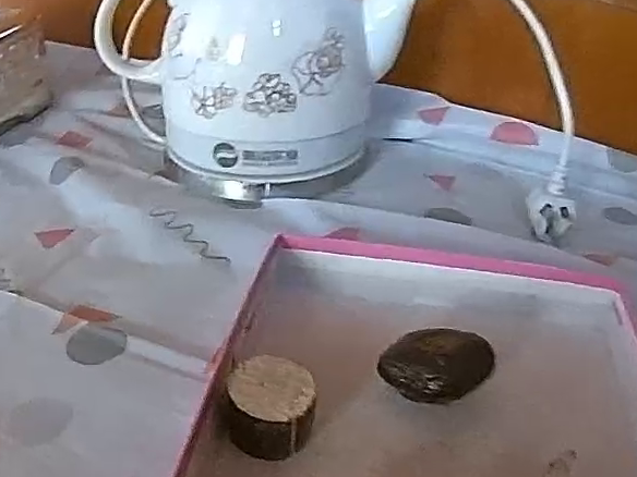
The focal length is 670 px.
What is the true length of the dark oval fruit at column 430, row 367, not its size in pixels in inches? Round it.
~2 inches
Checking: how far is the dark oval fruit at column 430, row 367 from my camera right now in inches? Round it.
~10 inches
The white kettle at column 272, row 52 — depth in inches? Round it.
~15 inches
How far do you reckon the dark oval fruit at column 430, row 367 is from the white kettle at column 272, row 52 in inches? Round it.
~9 inches
